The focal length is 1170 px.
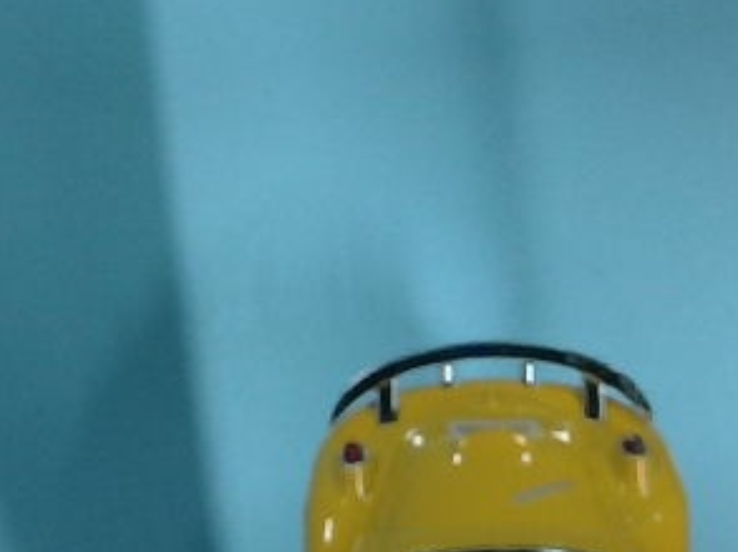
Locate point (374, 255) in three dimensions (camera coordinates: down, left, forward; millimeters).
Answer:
(-3, -1, 190)

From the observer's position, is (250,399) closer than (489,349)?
No

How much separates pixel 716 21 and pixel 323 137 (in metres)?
0.064

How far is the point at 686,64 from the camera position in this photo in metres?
0.184

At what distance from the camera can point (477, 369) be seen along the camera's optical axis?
0.166 meters

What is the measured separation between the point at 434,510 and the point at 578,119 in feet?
0.246

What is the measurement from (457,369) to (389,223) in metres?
0.033

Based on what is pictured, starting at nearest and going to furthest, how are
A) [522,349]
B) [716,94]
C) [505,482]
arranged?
1. [505,482]
2. [522,349]
3. [716,94]

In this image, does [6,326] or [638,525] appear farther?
[6,326]

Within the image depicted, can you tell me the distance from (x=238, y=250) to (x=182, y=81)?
0.028 meters

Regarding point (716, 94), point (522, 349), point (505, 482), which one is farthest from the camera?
point (716, 94)

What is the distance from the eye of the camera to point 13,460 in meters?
0.199

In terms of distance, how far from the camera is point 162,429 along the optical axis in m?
0.197

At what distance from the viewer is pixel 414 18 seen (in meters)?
0.185

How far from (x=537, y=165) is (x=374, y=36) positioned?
0.033 metres

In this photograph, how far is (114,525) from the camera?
200 mm

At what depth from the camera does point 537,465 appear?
0.468 feet

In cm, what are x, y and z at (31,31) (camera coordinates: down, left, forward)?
(-3.8, 5.3, 18.8)

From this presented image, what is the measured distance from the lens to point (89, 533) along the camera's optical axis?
20.1 centimetres

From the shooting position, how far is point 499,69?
0.607ft

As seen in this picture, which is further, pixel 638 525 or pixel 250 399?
pixel 250 399

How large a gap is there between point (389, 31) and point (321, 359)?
2.12 inches

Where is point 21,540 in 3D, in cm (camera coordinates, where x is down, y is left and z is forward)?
(4.5, 6.0, 20.1)
